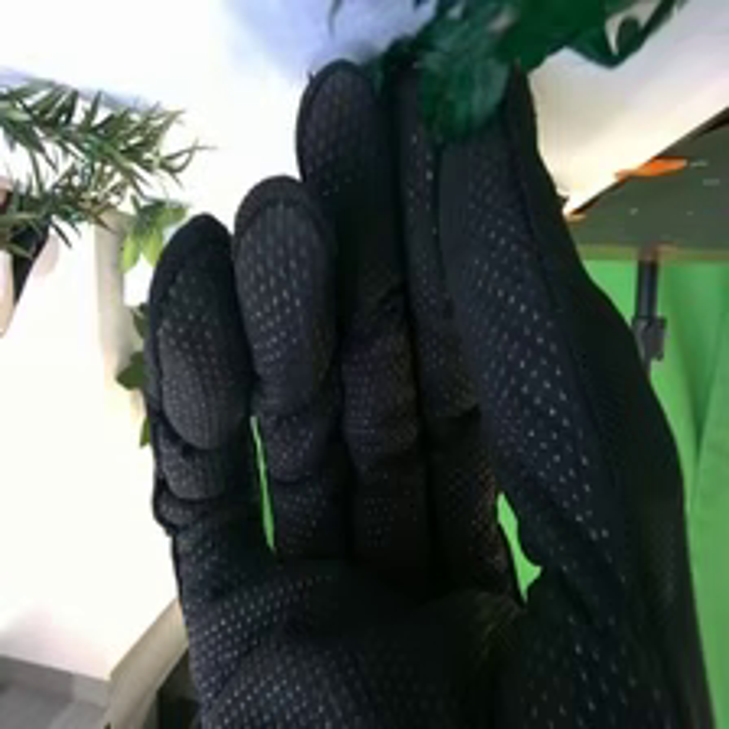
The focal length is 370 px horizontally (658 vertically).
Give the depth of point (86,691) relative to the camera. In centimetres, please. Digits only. 268.6
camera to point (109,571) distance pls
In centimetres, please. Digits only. 270.1
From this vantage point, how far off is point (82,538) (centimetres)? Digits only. 267.3
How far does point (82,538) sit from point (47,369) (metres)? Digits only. 0.738
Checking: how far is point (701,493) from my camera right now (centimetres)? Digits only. 121.0
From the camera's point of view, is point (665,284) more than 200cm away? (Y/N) N
